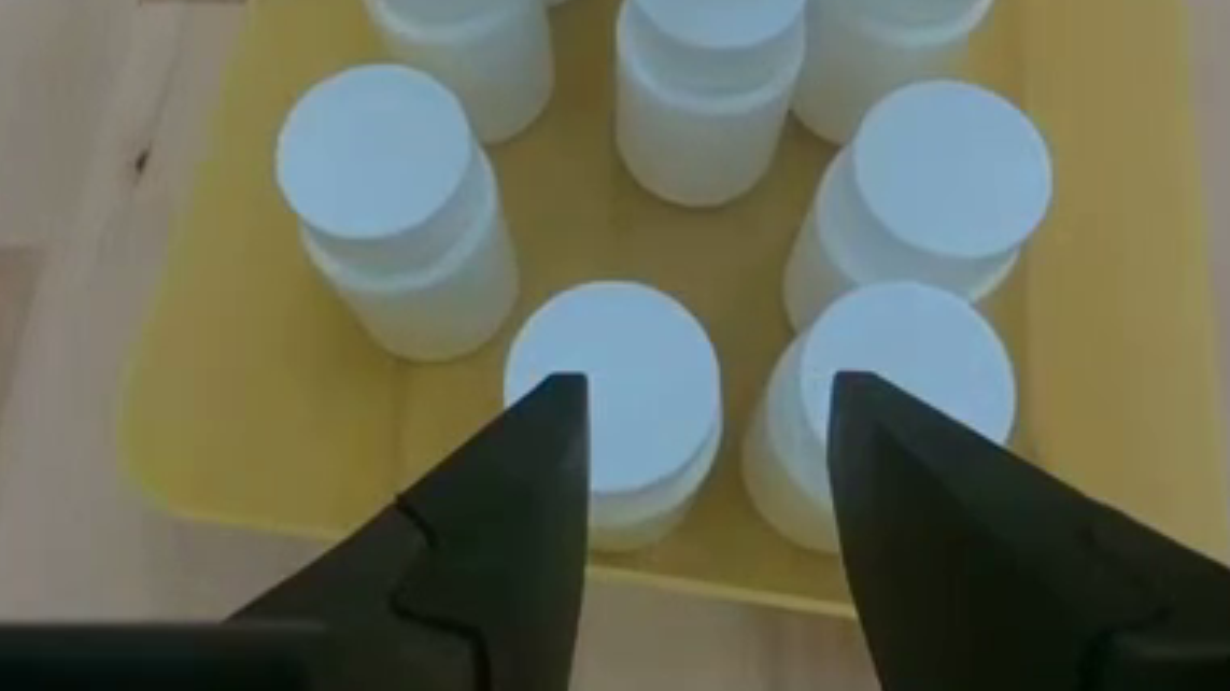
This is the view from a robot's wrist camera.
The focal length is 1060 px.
[request] Confirm or deny: the white bottle at [389, 182] is wider than 2 inches. Reply YES or NO.
[reply] NO
[request] The tray or the white bottle at [389, 182]: which one is farther away from the camera? Use a full sentence.
[reply] Comparing the tray with the white bottle at [389, 182], the object at greater depth is the tray.
